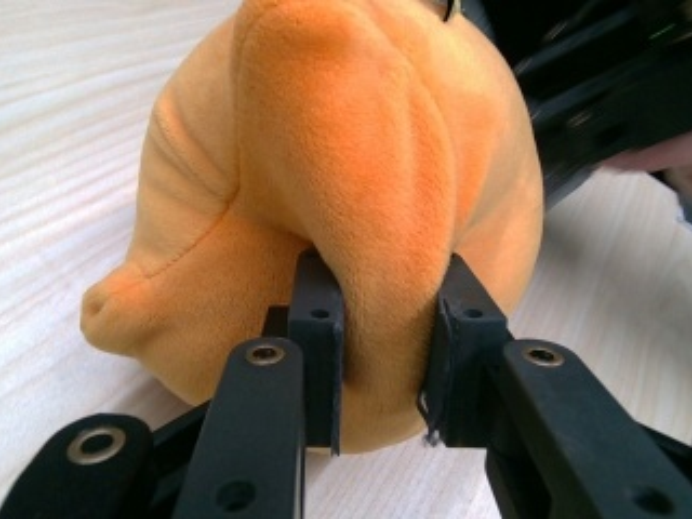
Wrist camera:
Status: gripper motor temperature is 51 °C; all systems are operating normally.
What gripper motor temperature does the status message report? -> The reported gripper motor temperature is 51 °C.
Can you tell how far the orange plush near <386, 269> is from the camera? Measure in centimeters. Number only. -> 8.4
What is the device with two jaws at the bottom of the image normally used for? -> It is normally used for grasping and holding objects.
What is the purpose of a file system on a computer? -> A file system organises how data is stored on and retrieved from a storage device.
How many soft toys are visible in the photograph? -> There is one soft toy visible in the photograph.
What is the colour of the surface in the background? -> The surface is a pale, whitish colour.
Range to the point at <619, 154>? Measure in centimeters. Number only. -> 18.1
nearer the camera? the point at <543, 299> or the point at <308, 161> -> point at <308, 161>
